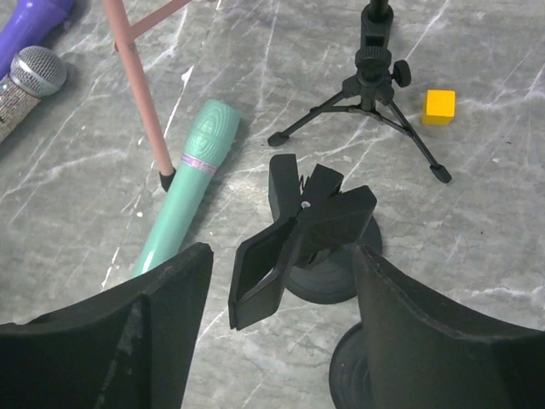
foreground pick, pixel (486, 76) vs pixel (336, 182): Pixel (336, 182).
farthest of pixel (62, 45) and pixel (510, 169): Pixel (62, 45).
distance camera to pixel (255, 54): 40.6 centimeters.
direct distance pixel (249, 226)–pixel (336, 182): 22.6 centimeters.
